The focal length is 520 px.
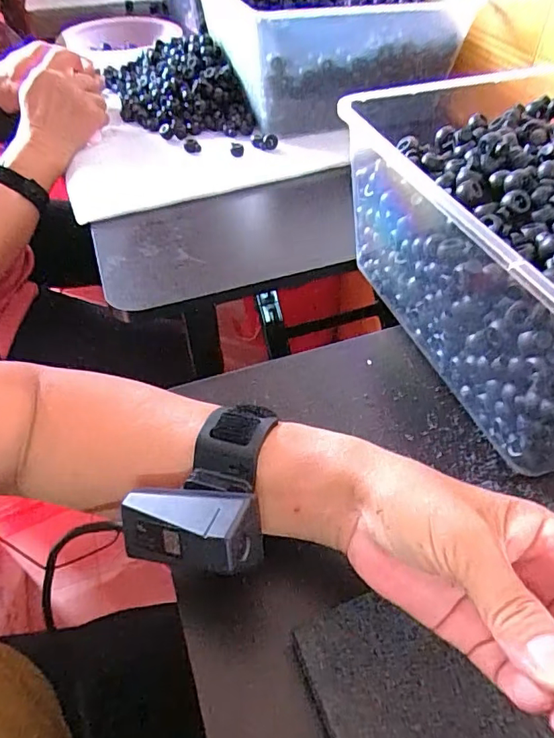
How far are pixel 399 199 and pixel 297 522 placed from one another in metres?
0.24

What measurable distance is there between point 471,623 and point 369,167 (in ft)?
1.03

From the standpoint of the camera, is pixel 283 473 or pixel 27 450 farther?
pixel 27 450

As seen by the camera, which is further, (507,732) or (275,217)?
(275,217)

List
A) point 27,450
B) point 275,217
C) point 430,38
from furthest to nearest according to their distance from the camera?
point 430,38 → point 275,217 → point 27,450

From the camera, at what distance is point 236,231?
1.740ft

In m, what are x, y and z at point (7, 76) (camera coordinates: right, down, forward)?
(-0.365, -0.396, 0.694)

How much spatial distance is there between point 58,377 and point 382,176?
26.8cm

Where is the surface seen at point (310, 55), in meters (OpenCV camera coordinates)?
(0.040, -0.370, 0.595)

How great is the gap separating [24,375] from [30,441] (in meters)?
0.04

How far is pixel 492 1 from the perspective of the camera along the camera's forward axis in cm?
61.7

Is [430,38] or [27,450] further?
[430,38]

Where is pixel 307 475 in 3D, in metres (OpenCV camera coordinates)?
(0.015, 0.053, 0.256)

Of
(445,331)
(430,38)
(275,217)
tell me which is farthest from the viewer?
(430,38)

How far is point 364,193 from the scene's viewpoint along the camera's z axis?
41.0 centimetres

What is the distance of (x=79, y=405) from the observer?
297 mm

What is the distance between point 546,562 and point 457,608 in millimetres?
43

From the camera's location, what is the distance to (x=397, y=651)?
0.26 meters

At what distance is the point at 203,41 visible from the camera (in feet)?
2.19

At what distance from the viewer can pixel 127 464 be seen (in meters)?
0.28

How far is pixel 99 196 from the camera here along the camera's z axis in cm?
64.6

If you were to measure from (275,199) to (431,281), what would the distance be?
0.960 feet

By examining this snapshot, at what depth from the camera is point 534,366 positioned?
0.27 m
